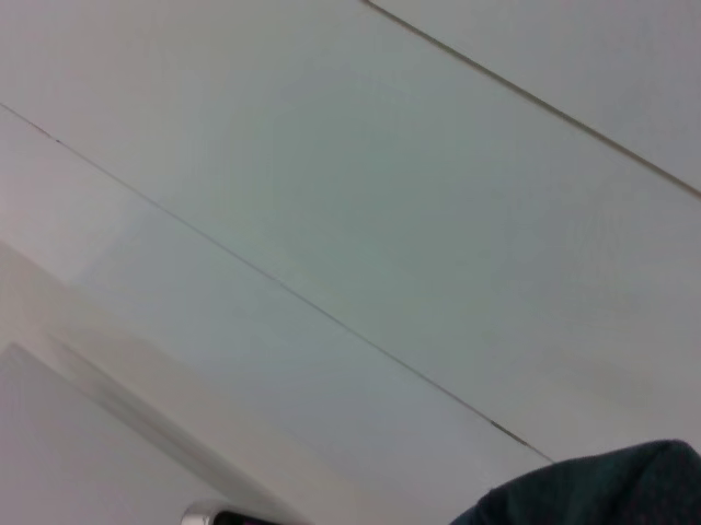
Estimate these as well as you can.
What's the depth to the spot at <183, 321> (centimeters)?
98.3
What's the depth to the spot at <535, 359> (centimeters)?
62.9
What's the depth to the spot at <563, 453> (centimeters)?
70.7
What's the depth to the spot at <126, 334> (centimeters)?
115.3
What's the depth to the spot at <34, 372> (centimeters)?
148.7
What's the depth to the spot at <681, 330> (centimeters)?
52.4
